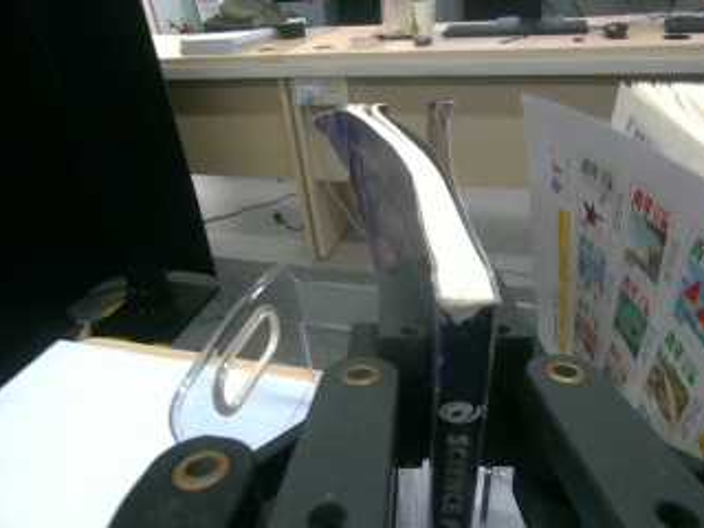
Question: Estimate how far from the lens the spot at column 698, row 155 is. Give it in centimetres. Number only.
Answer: 14.6

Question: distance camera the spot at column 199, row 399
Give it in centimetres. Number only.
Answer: 26.6

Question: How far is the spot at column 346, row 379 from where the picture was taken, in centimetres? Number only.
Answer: 7.0

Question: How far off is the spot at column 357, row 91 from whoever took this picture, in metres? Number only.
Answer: 1.452

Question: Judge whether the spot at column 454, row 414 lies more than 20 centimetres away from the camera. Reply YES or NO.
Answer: NO

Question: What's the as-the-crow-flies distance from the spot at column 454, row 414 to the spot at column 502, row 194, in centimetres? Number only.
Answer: 224.3

